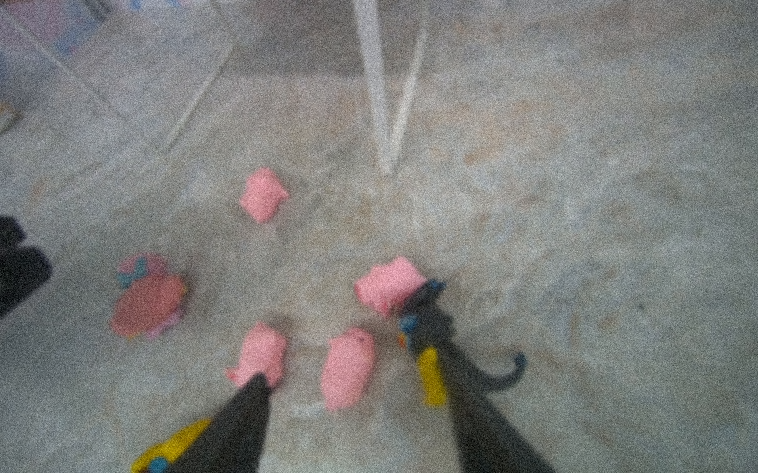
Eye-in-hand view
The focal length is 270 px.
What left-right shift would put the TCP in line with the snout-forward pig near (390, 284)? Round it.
right by 2 cm
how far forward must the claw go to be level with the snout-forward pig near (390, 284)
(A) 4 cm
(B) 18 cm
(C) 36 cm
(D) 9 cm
(D) 9 cm
